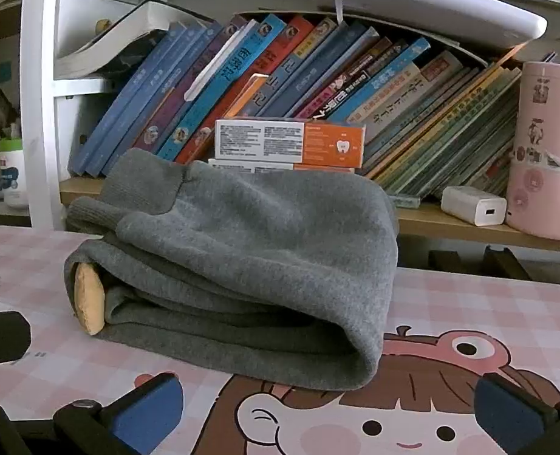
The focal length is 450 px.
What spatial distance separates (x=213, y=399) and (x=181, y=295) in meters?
0.064

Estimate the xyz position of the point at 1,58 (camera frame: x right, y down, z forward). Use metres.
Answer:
(-0.596, -0.369, 0.783)

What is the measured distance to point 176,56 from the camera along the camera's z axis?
49.2 centimetres

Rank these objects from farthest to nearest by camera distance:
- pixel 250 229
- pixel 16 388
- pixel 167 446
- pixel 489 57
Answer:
pixel 489 57
pixel 250 229
pixel 16 388
pixel 167 446

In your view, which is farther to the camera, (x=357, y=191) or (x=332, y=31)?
(x=332, y=31)

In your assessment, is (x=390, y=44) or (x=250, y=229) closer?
(x=250, y=229)

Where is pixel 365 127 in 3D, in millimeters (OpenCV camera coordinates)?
(79, -95, 418)

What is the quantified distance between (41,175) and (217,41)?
249 mm

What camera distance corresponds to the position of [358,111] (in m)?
0.459

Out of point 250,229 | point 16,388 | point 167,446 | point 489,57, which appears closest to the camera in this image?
point 167,446

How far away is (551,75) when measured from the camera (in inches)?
13.15

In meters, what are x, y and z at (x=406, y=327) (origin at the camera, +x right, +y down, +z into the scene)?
(0.086, 0.068, 0.297)

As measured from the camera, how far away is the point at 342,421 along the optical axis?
0.206m

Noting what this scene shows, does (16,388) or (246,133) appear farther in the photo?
(246,133)

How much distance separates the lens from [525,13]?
0.305 m

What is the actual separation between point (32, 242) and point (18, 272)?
8.1 centimetres

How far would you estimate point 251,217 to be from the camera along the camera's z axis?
31.7 cm

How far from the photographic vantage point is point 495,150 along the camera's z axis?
1.410 feet

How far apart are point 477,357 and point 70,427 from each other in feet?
0.822

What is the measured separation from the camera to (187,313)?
268mm

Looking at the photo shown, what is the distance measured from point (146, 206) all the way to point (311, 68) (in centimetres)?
25.3

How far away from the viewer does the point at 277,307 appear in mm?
256

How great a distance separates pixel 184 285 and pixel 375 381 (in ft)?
0.397
